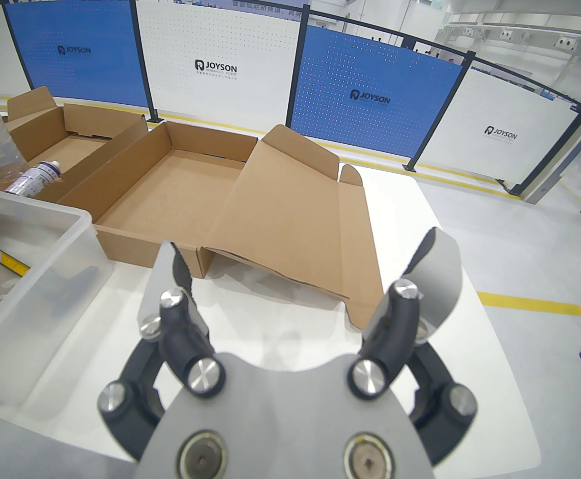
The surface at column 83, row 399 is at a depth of 19.2 centimeters.
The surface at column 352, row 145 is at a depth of 246.3 centimeters.
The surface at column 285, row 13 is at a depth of 177.6 centimeters.
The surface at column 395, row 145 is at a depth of 239.8 centimeters.
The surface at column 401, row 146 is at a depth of 239.7 centimeters.
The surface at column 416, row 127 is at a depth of 222.5 centimeters.
